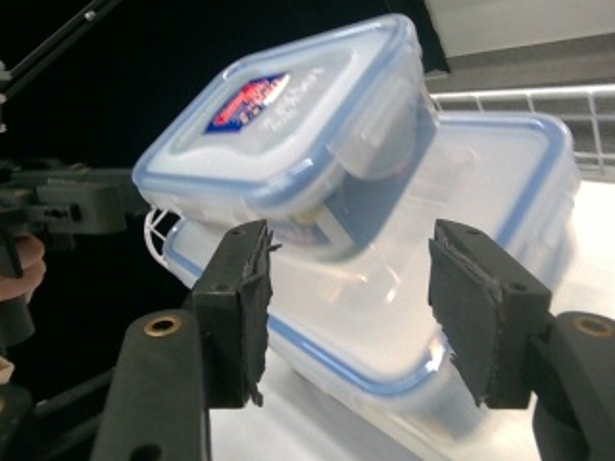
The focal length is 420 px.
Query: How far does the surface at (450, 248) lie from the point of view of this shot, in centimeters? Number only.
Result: 8.9
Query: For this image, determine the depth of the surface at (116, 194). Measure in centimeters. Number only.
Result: 21.1
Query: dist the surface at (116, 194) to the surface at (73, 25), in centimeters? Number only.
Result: 104.3
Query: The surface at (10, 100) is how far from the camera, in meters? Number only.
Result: 0.956
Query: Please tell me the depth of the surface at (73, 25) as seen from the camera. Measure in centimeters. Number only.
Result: 101.2
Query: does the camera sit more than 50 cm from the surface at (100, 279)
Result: Yep.
